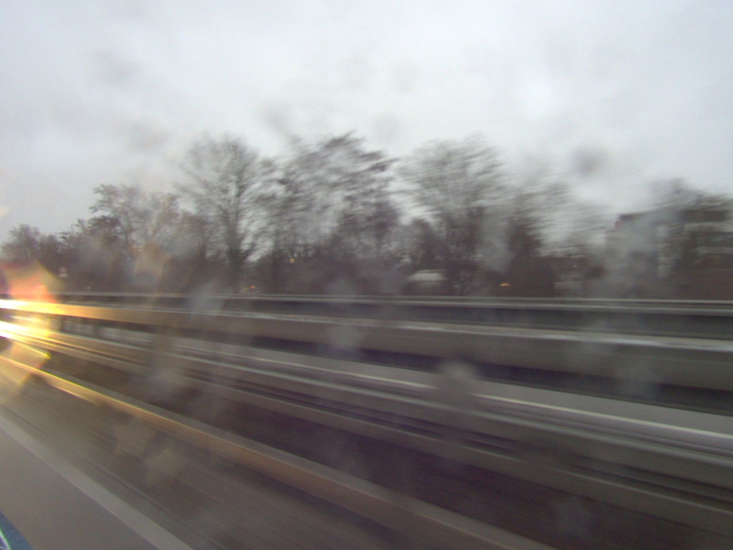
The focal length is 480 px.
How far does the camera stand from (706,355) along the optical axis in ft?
6.90

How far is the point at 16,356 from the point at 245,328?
6046 millimetres

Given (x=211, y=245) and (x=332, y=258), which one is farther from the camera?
(x=211, y=245)

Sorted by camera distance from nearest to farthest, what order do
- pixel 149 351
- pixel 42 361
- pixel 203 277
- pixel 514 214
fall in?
pixel 42 361 < pixel 149 351 < pixel 514 214 < pixel 203 277

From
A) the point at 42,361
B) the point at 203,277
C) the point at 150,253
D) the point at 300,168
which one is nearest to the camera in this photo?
the point at 300,168

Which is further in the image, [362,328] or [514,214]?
[514,214]

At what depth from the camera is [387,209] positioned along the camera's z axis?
99.6 ft

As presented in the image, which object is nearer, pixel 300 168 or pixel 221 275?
pixel 300 168

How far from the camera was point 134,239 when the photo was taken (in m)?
46.3

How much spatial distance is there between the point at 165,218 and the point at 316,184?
2924 centimetres

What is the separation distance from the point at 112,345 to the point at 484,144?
36.8ft

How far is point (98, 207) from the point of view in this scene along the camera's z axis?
54161mm

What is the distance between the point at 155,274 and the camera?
51696 millimetres

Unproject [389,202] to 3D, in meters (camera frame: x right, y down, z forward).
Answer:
(1.41, -4.34, 29.84)

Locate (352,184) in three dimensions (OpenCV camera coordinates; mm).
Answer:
(-813, -5056, 27846)

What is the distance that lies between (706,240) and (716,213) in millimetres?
1756

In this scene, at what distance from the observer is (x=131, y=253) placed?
46397mm

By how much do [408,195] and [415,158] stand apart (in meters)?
23.5

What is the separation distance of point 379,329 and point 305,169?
246 cm

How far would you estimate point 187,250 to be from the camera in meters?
39.5

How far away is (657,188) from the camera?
114ft

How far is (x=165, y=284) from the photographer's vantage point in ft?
141

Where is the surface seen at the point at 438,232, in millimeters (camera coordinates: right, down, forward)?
(3542, -2002, 23733)
